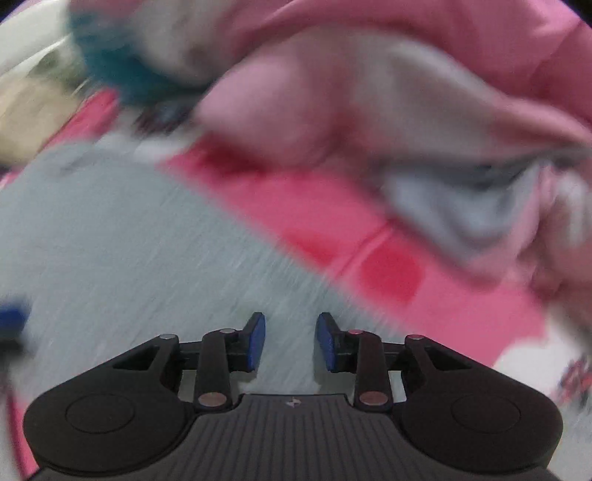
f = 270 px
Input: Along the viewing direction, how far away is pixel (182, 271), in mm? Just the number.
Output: 154
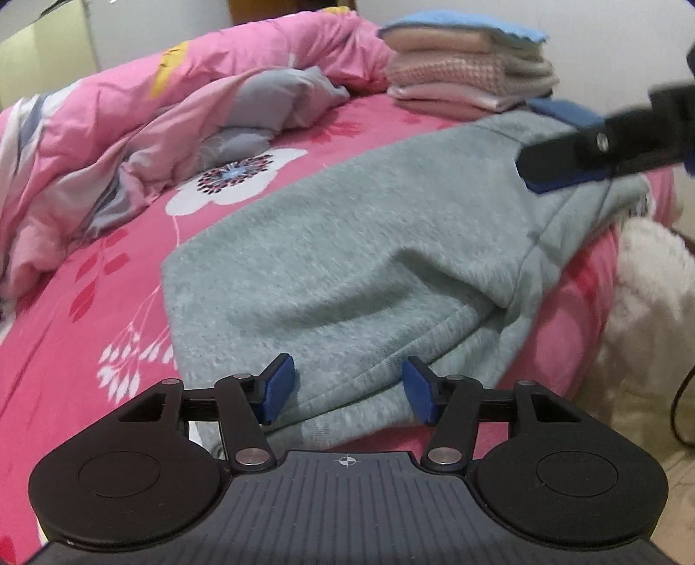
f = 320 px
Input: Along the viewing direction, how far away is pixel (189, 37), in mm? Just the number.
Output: 1650
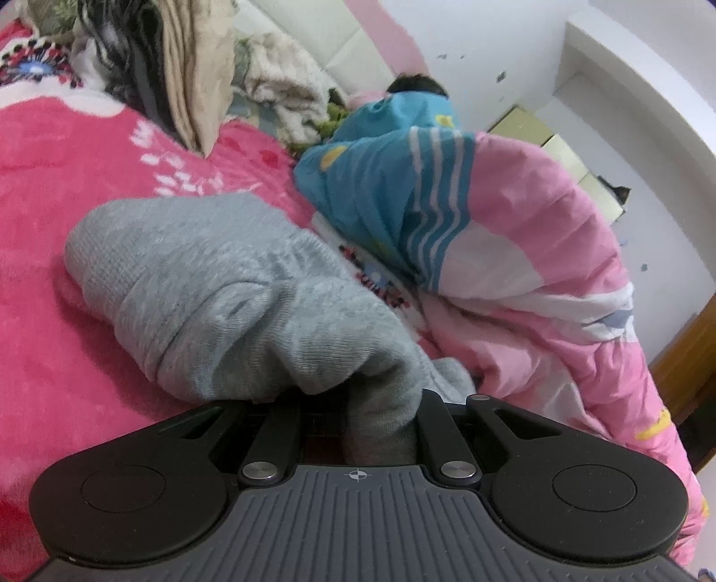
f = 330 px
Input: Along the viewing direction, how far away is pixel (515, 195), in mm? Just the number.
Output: 343
